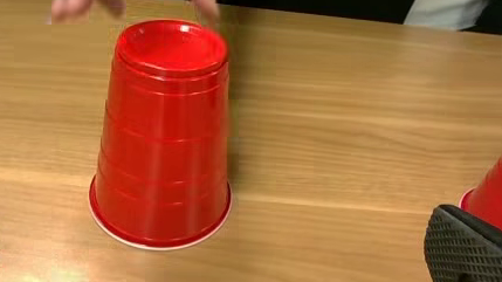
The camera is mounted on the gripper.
Based on the photo, the length of the cup located at <160, 188> is estimated at 13.3 centimeters.
The span of the cup located at <160, 188> from edge to edge is 7.0 centimeters.
